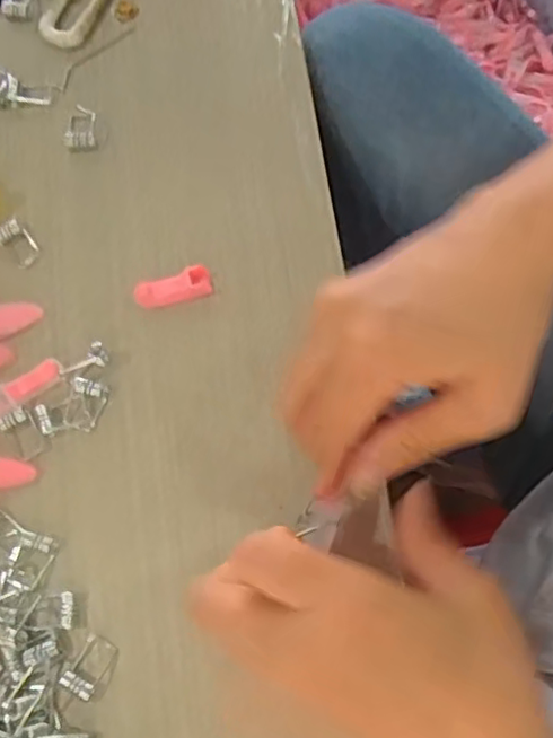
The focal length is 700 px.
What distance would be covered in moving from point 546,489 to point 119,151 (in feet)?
0.998

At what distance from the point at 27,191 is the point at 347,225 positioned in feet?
0.562

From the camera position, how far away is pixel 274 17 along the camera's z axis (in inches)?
15.56

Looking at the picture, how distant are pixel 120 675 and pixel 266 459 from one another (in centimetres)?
10.5

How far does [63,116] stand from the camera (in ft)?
1.237

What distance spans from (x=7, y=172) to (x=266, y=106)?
5.29 inches

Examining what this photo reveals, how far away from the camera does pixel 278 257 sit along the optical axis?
0.340 meters

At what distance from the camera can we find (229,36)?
1.303 feet

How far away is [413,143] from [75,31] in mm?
186

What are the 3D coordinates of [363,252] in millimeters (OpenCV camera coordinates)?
(52, -68, 420)

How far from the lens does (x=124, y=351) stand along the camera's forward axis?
32.9 cm

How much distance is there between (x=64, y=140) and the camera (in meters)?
0.370

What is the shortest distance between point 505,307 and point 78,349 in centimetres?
19.3

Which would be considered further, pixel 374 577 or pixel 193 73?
pixel 193 73

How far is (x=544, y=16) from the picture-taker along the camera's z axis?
0.950 metres

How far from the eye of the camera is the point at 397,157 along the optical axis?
383 mm

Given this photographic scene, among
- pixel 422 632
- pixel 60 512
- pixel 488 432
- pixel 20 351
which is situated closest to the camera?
pixel 422 632

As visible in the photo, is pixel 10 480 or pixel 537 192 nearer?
pixel 537 192

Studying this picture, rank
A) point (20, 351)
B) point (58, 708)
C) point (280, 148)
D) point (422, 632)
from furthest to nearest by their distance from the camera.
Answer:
1. point (280, 148)
2. point (20, 351)
3. point (58, 708)
4. point (422, 632)

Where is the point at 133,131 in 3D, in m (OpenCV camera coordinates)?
(-0.071, -0.119, 0.375)

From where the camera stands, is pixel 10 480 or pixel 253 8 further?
pixel 253 8

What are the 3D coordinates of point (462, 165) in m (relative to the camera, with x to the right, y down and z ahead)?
(0.098, -0.107, 0.378)

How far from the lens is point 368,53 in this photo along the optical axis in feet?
1.260
